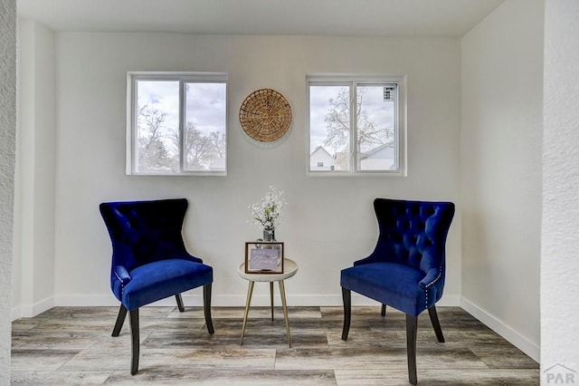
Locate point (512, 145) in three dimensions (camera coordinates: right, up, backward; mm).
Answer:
(1643, 350, -2080)

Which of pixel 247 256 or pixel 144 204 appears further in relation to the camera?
pixel 144 204

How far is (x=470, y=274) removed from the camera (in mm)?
2557

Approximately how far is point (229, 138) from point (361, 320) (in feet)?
6.60

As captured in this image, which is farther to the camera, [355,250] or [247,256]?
[355,250]

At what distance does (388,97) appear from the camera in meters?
2.82

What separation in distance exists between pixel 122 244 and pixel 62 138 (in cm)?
132

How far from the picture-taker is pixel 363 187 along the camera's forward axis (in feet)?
8.87

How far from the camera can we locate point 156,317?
2449 mm

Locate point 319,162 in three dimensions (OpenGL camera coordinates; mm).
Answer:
(301, 301, -2801)

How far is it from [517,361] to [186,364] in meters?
2.14

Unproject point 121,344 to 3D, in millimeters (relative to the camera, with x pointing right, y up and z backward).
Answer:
(-1212, -1094, -2039)

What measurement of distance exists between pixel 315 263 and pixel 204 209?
1176 millimetres

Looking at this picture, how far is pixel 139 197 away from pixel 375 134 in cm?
236

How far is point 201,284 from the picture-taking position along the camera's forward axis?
2123 millimetres

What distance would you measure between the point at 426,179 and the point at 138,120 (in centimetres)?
284

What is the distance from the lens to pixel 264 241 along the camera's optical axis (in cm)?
208

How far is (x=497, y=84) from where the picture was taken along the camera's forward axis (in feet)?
7.32

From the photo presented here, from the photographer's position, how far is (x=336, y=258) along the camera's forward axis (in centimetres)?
271

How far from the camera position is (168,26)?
2.53m

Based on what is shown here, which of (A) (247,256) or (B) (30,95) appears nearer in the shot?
(A) (247,256)
